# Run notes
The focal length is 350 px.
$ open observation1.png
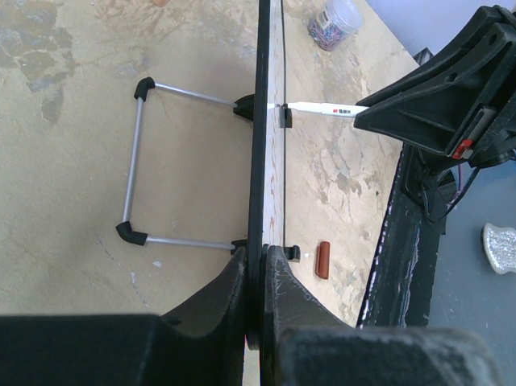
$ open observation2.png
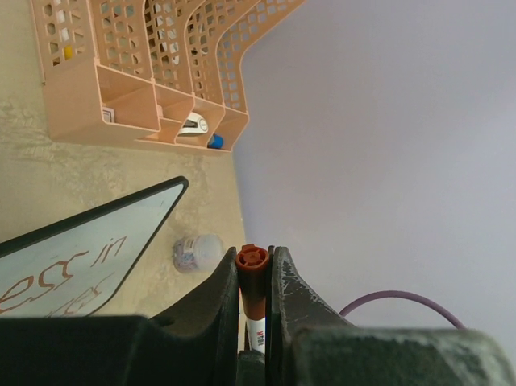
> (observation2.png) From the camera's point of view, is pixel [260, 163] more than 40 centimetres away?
yes
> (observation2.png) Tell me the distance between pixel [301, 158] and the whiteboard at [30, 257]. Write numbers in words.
sixty centimetres
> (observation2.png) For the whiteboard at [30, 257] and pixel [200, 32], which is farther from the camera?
pixel [200, 32]
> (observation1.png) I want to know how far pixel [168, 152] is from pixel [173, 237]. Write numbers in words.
eight centimetres
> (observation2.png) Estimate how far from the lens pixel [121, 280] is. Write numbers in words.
thirty-seven centimetres
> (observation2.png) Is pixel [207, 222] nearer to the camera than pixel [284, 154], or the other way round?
pixel [207, 222]
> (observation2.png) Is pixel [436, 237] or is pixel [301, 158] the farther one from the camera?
pixel [301, 158]
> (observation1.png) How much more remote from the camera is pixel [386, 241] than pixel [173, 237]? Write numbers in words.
fifteen centimetres
